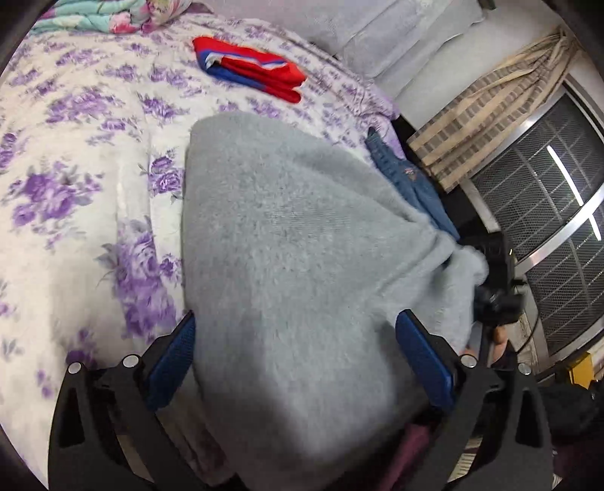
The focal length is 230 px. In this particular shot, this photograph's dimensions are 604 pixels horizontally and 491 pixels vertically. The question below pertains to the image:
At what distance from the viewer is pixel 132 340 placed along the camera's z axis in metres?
0.077

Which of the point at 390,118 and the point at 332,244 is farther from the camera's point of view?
the point at 390,118

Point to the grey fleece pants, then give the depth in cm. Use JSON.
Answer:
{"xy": [287, 241], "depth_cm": 11.9}

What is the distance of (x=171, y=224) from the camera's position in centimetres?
13.0

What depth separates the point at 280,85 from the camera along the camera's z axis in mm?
367

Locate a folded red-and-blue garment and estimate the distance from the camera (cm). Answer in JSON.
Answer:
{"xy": [249, 70], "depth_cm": 31.2}

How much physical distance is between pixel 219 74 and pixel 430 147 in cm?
86.6

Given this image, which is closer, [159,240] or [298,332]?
[298,332]

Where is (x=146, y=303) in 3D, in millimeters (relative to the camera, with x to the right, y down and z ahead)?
(-73, 26, 91)

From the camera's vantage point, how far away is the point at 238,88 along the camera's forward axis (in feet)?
0.993

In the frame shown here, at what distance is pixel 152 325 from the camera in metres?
0.088

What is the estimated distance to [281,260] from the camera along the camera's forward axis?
0.112 meters

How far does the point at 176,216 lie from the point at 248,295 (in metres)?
0.080

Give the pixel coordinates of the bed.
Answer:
(76, 125)

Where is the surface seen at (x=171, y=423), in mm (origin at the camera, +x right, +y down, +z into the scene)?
(-57, 77, 70)

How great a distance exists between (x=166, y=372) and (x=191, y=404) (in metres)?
0.030

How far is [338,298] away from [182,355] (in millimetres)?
78

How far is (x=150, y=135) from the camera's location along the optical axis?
14.8 centimetres

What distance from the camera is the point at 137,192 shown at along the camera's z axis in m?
0.109

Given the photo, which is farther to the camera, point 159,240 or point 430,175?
point 430,175
